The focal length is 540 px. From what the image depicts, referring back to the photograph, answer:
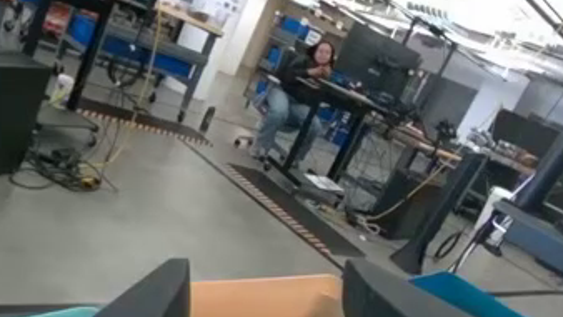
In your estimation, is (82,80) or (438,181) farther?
(438,181)

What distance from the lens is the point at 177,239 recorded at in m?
2.868

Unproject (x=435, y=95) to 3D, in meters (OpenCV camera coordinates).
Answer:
(1.516, -0.617, 5.656)

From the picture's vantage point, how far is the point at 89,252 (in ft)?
7.566

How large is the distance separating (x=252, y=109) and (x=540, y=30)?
9.578 ft

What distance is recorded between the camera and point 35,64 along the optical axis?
8.156ft

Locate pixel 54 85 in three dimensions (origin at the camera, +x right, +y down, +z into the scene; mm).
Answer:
(-1607, -513, 3674)

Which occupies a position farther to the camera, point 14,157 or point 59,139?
point 59,139

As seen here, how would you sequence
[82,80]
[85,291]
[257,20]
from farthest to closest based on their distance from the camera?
[257,20]
[82,80]
[85,291]

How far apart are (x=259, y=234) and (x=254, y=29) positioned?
314.1 cm

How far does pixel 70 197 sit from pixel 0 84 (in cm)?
74.0

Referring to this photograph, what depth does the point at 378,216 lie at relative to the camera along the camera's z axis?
4.776 metres

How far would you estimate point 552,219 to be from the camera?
1.210 m

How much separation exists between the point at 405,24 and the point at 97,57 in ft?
11.218

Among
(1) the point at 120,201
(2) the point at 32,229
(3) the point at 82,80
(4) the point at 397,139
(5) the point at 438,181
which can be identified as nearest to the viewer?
(2) the point at 32,229

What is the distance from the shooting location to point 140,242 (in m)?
2.627

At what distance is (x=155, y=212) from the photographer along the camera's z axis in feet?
10.094

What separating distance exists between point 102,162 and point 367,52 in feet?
8.284

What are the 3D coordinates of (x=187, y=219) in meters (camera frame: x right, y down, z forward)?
(-0.570, 0.365, 3.181)

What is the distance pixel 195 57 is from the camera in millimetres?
5427

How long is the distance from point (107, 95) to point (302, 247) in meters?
2.013

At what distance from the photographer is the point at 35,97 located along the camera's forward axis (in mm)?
2563

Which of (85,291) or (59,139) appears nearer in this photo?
(85,291)
